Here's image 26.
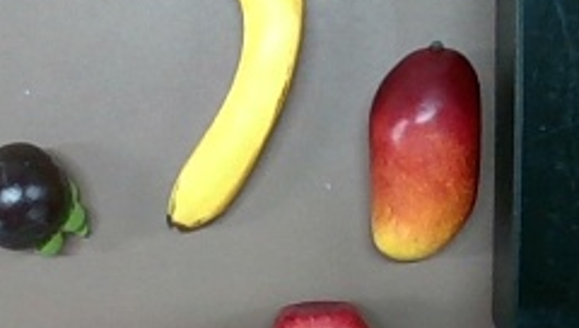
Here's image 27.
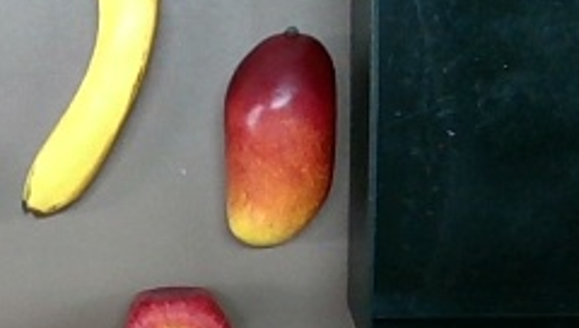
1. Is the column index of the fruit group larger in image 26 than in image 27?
yes
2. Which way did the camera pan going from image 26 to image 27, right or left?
right
